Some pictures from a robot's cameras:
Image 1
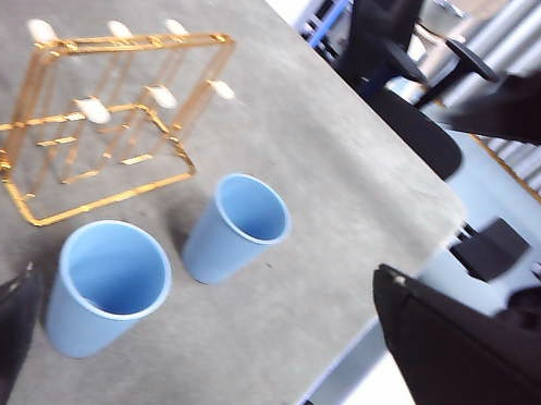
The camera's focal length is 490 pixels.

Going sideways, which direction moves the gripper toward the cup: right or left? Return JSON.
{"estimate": "left"}
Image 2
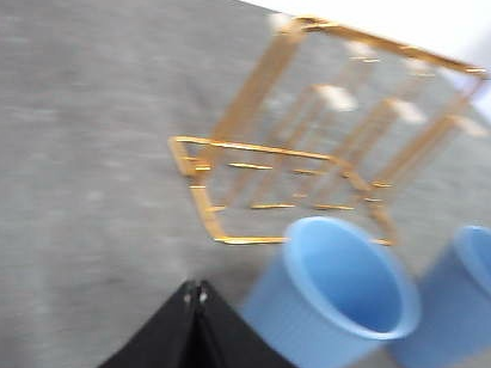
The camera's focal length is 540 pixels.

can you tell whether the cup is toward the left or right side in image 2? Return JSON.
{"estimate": "right"}
